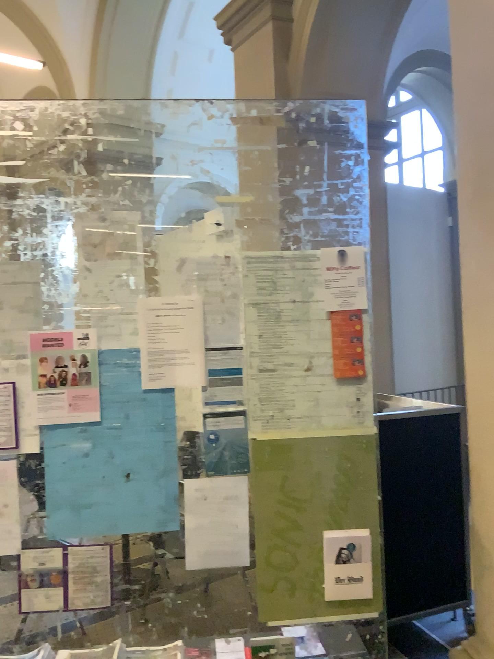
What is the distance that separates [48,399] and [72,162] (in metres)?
0.76

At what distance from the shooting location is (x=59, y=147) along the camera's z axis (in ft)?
5.79

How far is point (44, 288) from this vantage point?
5.79ft

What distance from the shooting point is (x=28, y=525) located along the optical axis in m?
1.75

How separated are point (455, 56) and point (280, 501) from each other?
6.26 ft

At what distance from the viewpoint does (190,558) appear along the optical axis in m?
1.79

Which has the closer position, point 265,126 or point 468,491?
point 265,126

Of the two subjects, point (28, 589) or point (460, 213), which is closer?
point (28, 589)

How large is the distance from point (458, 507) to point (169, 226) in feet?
7.00

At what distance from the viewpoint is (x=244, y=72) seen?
15.1ft

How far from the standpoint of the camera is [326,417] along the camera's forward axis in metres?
1.85

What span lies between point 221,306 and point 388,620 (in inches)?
75.4

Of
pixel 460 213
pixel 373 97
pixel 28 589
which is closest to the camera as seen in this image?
pixel 28 589

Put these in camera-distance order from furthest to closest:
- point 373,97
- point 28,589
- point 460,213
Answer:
point 373,97 → point 460,213 → point 28,589

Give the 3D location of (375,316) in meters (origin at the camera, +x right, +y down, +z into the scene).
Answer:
(1.06, -0.05, 4.48)

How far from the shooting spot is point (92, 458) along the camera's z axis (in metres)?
1.78

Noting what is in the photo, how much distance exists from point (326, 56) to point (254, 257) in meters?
2.88

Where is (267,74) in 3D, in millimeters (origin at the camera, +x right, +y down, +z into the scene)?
(166, -1894, 4188)

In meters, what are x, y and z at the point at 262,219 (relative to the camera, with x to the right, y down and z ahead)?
(0.05, -0.34, 1.82)

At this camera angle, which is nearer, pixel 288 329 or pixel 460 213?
pixel 288 329

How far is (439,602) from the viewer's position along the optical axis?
9.07 ft

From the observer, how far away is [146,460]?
70.6 inches

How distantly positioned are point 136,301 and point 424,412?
1702 mm
